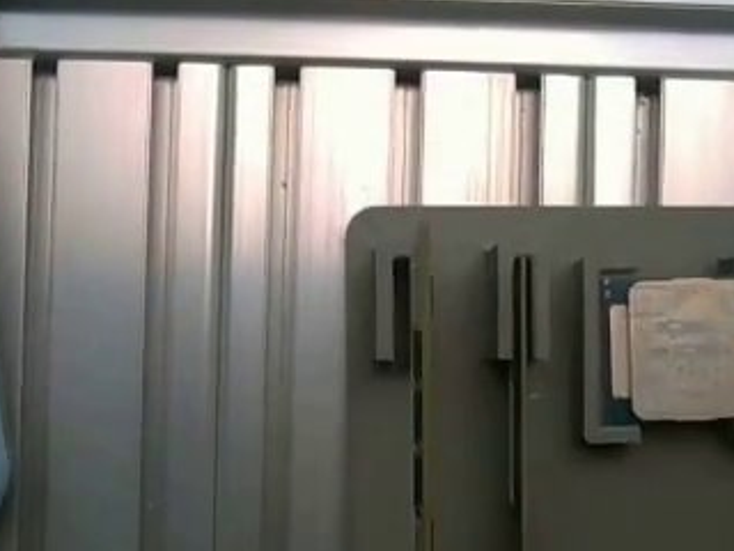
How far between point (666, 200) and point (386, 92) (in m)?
0.099

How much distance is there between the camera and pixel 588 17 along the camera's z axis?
0.310 meters

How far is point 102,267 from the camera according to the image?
0.297 metres

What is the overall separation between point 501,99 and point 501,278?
7.0 centimetres

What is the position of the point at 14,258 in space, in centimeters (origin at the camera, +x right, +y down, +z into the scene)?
(-11.5, -0.5, 29.6)

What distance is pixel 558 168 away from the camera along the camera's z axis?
303 mm

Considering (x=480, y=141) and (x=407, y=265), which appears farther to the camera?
(x=480, y=141)

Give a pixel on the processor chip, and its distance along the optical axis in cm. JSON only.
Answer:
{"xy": [691, 350], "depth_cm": 27.5}

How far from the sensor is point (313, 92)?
0.305 meters

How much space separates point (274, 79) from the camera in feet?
1.014

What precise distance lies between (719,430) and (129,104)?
219mm

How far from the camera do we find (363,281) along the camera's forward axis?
291 millimetres

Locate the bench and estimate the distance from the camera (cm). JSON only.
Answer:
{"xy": [164, 373], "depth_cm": 29.5}

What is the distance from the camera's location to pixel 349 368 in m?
0.290

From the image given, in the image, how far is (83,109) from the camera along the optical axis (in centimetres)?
30.2

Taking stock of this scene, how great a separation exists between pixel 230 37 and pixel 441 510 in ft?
0.556

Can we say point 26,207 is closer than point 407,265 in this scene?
No

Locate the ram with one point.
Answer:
(423, 487)

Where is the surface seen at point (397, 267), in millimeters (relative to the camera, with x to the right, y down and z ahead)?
(9, -2, 278)

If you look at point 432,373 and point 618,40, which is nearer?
point 432,373
